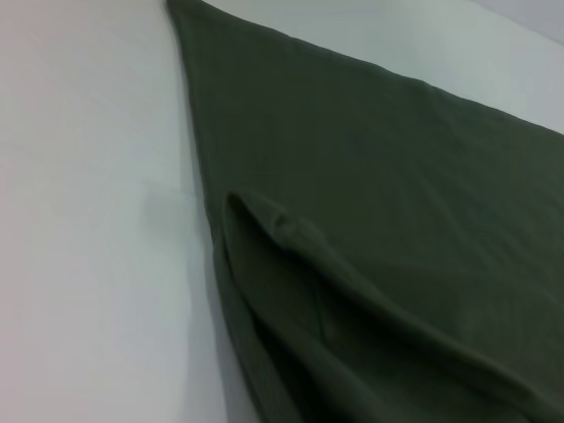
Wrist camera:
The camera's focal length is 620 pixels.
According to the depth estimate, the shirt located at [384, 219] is 36.8 cm from the camera.
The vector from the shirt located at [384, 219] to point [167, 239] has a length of 14.5 cm.
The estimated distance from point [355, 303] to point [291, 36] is 27.8 cm.
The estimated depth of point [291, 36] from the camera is 50.3 cm.
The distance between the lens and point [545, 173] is 53.7 cm.
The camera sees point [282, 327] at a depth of 26.2 cm.
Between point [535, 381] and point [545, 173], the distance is 26.6 cm.
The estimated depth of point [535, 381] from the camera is 32.0 cm.
